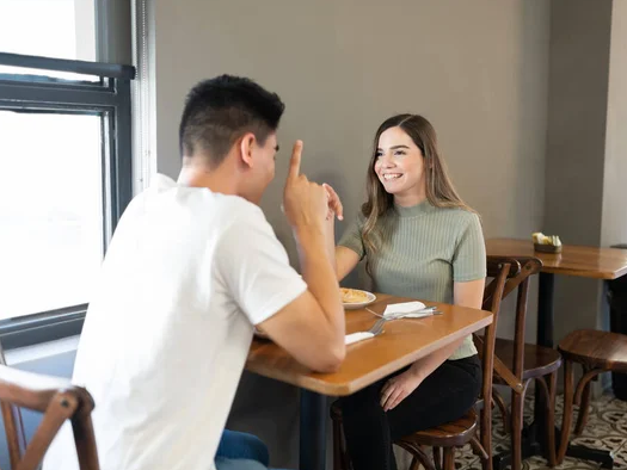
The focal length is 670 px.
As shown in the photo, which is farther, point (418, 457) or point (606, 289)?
point (606, 289)

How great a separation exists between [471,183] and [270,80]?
149 cm

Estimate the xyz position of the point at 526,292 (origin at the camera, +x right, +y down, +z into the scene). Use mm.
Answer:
(808, 220, 2547)

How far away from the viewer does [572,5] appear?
3.90 meters

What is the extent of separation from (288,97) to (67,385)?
1.53 meters

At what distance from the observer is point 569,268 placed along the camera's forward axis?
2.70m

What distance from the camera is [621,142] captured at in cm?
404

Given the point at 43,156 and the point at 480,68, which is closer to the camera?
the point at 43,156

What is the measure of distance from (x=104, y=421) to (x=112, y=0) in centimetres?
118

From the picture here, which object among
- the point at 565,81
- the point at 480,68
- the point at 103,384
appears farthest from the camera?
the point at 565,81

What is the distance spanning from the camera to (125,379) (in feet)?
3.82

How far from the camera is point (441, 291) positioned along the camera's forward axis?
88.3 inches

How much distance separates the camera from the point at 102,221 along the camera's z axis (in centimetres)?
190

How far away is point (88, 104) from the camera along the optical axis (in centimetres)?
180

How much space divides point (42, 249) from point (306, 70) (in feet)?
3.54

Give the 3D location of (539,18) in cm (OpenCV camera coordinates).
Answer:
(130, -125, 387)

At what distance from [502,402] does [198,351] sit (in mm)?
2081

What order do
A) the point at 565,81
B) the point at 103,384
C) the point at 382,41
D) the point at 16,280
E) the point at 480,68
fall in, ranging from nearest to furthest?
1. the point at 103,384
2. the point at 16,280
3. the point at 382,41
4. the point at 480,68
5. the point at 565,81

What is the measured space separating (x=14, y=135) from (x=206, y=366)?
0.90 metres

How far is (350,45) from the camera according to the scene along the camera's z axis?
8.31 feet

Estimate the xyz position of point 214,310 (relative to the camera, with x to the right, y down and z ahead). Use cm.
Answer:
(-18, 14, 119)

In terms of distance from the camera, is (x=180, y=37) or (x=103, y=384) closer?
(x=103, y=384)

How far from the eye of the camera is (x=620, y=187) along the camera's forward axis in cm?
407
